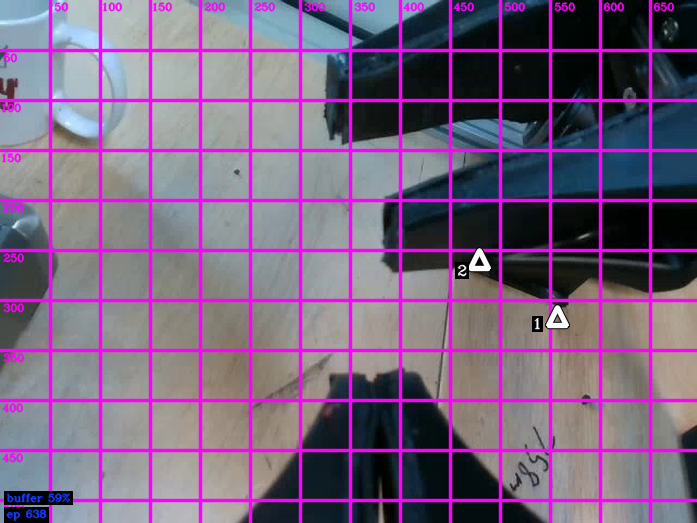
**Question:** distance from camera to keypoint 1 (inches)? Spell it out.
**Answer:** Twenty inches.

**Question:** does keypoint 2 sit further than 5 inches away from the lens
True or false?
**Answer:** True.

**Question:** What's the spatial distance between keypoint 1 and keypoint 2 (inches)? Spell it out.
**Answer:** Fifteen inches.

